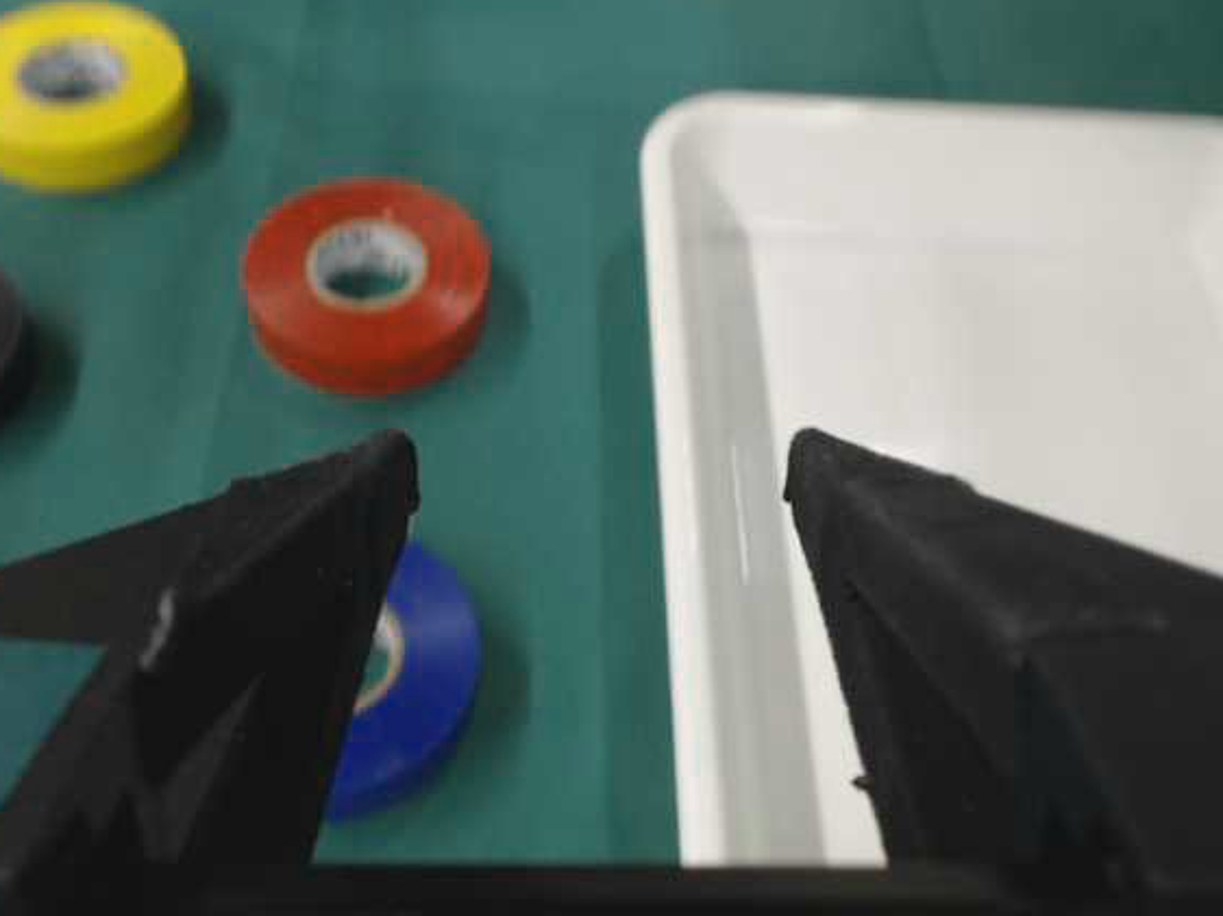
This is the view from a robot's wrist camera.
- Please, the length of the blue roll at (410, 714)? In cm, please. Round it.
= 6
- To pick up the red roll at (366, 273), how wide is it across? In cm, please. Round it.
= 7
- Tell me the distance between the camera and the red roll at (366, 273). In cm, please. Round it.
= 45
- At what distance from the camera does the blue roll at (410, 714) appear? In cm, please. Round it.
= 34
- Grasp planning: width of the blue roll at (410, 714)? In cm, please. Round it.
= 2
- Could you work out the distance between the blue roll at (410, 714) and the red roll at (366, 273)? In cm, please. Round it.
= 16
